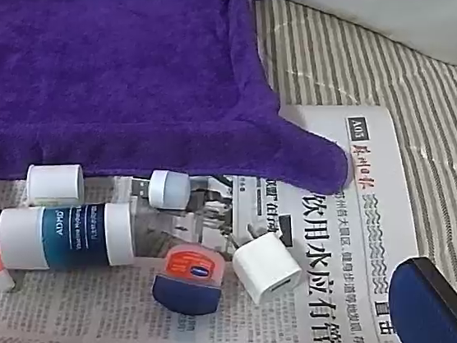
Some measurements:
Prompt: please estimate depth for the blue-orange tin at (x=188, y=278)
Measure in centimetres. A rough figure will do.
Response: Roughly 26 cm.

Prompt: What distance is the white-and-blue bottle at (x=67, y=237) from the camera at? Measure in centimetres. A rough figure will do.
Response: 26 cm.

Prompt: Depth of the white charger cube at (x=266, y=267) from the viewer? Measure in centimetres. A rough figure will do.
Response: Around 26 cm.

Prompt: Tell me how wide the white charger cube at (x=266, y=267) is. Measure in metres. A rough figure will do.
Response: I'd estimate 0.03 m.

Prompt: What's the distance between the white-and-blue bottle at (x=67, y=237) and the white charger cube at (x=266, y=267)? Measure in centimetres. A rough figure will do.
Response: The distance is about 11 cm.

